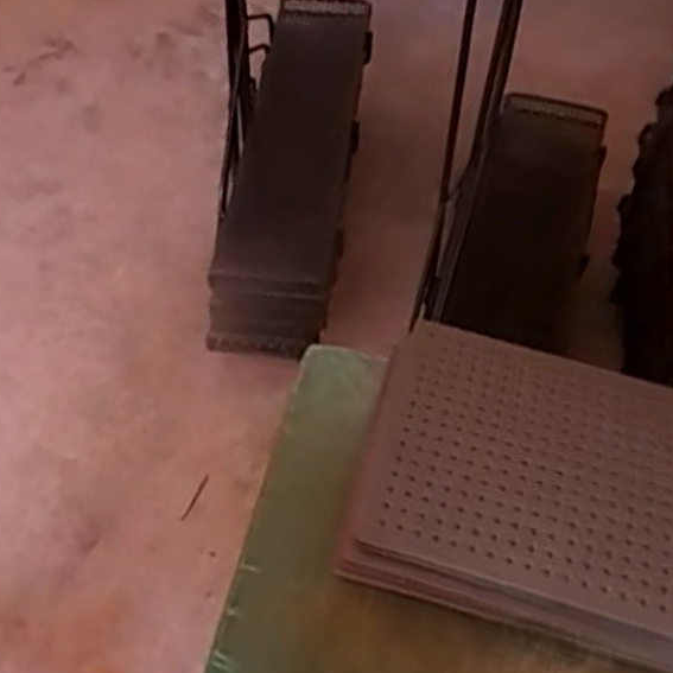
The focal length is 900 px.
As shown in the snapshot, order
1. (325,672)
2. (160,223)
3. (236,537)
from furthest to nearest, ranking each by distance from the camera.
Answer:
(160,223)
(236,537)
(325,672)

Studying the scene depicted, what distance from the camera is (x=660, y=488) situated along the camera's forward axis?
1.490 ft

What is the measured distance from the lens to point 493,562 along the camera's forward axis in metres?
0.433

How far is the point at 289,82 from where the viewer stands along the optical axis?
4.623 ft

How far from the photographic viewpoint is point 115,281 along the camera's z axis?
1.227 metres

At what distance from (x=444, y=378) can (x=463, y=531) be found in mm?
95

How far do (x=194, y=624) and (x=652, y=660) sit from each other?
0.682 metres

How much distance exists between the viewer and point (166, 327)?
1195 millimetres

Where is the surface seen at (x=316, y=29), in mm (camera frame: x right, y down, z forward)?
(-32, -480, 1372)

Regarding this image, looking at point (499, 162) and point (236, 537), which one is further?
point (499, 162)

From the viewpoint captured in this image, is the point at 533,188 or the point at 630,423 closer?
the point at 630,423

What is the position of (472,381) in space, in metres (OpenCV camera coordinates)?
(0.074, 0.024, 0.496)

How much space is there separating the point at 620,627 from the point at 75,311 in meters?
0.939

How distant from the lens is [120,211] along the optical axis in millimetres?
1325

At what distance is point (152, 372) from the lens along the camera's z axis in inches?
46.25

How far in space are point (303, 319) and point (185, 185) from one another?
394 millimetres

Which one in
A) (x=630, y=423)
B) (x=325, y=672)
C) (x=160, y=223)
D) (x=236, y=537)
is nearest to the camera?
(x=325, y=672)

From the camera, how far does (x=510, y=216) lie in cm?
146.7

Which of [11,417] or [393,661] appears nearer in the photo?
[393,661]

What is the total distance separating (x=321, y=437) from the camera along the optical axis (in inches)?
19.21

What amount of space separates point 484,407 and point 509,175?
102.1 cm

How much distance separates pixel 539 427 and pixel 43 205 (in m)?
1.041

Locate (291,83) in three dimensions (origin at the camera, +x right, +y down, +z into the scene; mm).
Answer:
(-72, -405, 1410)
